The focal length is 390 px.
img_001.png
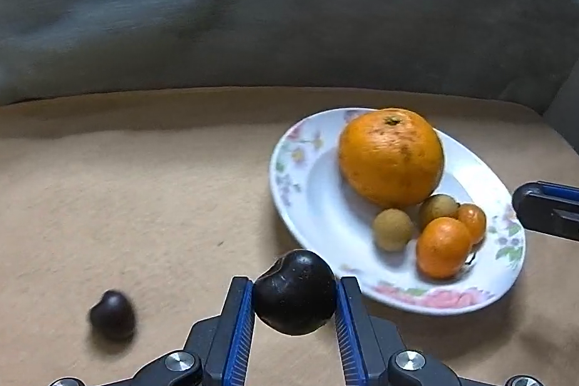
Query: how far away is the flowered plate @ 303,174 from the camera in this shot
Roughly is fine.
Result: Close to 250 millimetres.
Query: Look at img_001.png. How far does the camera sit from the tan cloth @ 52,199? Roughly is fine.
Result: 212 millimetres, roughly.
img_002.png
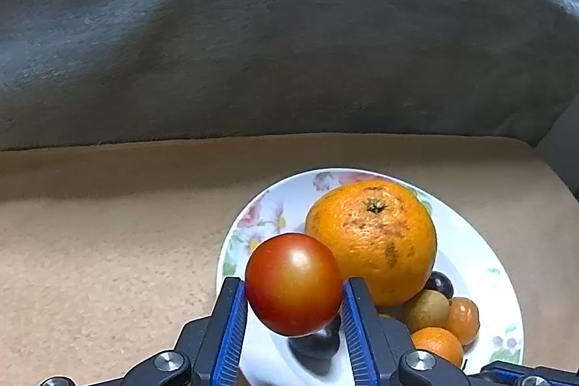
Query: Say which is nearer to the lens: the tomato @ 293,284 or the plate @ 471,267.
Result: The nearer one is the tomato.
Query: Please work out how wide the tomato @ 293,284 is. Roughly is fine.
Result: I'd estimate 29 millimetres.
